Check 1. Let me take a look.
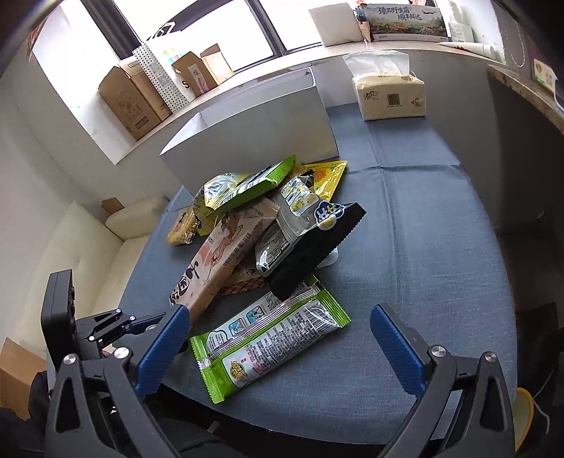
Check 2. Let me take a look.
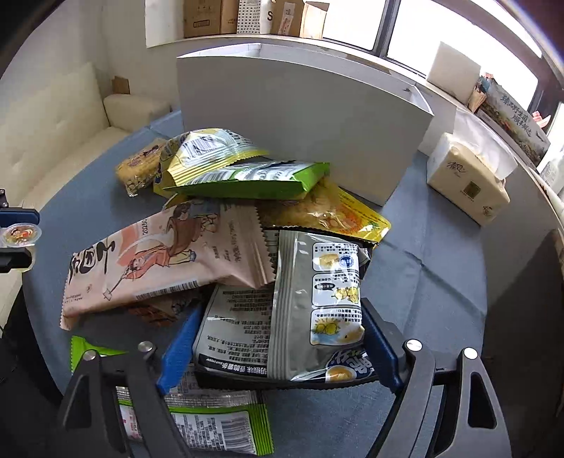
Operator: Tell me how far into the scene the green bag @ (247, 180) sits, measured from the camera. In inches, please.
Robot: I'd say 4.2in.
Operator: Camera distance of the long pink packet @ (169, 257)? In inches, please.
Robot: About 4.3in from the camera.
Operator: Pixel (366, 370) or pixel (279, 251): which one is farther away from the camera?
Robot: The more distant is pixel (279, 251).
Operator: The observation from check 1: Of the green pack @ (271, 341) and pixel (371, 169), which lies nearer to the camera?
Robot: The green pack @ (271, 341), by the look of it.
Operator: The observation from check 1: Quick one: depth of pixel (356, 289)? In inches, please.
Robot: That's 7.4in.
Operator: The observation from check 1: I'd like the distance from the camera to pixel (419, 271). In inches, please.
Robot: Somewhere near 6.7in.
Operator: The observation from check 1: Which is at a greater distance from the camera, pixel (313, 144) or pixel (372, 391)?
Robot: pixel (313, 144)
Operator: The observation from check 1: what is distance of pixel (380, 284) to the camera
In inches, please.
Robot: Roughly 7.1in.
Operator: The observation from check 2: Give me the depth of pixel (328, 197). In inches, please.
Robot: Estimated at 7.0in.
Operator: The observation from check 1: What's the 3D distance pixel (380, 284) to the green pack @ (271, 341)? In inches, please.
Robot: Somewhere around 4.3in.
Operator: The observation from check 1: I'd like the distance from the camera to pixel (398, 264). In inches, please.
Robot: Maybe 7.2in.
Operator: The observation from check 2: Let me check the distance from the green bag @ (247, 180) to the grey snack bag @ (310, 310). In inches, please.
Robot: Straight line: 2.8in.
